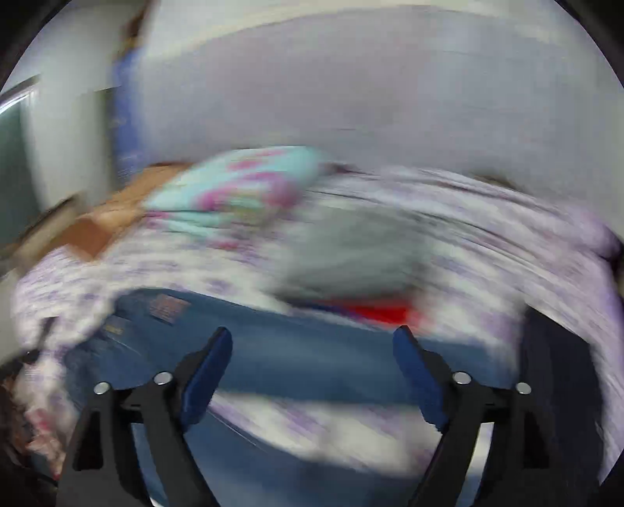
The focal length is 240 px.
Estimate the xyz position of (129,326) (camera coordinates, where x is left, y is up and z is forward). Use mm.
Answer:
(282, -93, 280)

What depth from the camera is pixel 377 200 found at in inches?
23.11

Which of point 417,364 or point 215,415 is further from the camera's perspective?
point 215,415

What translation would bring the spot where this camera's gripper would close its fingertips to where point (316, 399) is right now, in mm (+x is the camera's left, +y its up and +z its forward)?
(-2, -112, 109)

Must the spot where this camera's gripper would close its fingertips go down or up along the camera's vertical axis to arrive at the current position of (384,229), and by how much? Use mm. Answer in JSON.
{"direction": "up", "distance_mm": 87}

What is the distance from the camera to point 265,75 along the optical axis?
0.572 metres

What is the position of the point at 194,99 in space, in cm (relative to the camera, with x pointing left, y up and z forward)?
(45.3, 63.4, 66.8)

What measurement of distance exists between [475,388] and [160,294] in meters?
0.448

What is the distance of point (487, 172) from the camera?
1.647 feet

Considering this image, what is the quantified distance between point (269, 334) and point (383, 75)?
0.686 m

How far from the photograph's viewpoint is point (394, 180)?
60.8 cm

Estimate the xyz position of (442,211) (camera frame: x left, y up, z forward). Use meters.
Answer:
(-0.319, 0.135, 0.518)

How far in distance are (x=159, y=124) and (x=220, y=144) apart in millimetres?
363

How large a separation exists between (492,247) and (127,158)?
5.682ft

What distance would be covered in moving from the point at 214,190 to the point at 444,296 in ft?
1.575

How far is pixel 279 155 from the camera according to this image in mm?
582

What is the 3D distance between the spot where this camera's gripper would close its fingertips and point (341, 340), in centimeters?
17.4

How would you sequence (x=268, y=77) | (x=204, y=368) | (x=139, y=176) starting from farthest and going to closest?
(x=139, y=176) → (x=268, y=77) → (x=204, y=368)

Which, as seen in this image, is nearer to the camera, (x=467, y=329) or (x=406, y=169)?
(x=467, y=329)

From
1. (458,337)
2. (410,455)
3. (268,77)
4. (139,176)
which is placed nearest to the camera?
(410,455)

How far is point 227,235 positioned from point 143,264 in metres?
0.210

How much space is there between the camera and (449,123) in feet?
1.572

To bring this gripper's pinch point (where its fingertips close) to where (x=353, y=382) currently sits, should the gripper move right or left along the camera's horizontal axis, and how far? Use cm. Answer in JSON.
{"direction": "right", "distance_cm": 4.3}

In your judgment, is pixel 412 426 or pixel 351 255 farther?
pixel 351 255

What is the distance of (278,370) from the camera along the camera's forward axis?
260 millimetres

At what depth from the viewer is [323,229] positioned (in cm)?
35.3

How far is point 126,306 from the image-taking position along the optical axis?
0.337 meters
